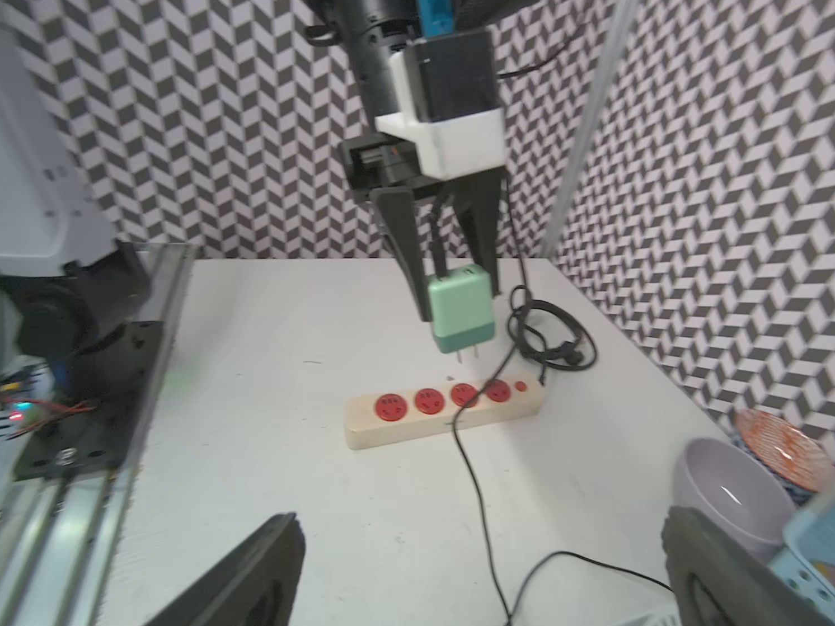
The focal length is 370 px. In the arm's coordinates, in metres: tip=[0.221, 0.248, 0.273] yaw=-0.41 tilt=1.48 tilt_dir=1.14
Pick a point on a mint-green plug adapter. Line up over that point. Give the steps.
Mint-green plug adapter: at (460, 307)
Where the gripper would land: below the image
Error right in the image ≈ 0.004 m
Error up in the image ≈ 0.119 m
Image right, in the arm's axes = (cos(yaw), sin(yaw)) = (cos(-0.41), sin(-0.41)) = (0.917, -0.399)
Image up, in the arm's axes = (-sin(yaw), cos(yaw)) = (0.399, 0.917)
Move = error right * image right + error up * image up = 0.004 * (0.917, -0.399) + 0.119 * (0.399, 0.917) = (0.051, 0.108) m
Target = tip + move = (0.221, 0.248) + (0.051, 0.108) = (0.272, 0.356) m
Distance to move = sqrt(0.051^2 + 0.108^2) = 0.119 m
Lined up to begin with (within 0.02 m)? 0.119 >= 0.02, so no
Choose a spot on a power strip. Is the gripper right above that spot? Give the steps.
Power strip: at (441, 418)
Where the gripper would land: below the image
Error right in the image ≈ 0.035 m
Error up in the image ≈ 0.248 m
Image right, in the arm's axes = (cos(yaw), sin(yaw)) = (cos(-0.41), sin(-0.41)) = (0.917, -0.399)
Image up, in the arm's axes = (-sin(yaw), cos(yaw)) = (0.399, 0.917)
Move = error right * image right + error up * image up = 0.035 * (0.917, -0.399) + 0.248 * (0.399, 0.917) = (0.131, 0.213) m
Target = tip + move = (0.221, 0.248) + (0.131, 0.213) = (0.352, 0.461) m
Distance to move = sqrt(0.131^2 + 0.213^2) = 0.250 m
Lined up (within 0.02 m)? 0.250 >= 0.02, so no
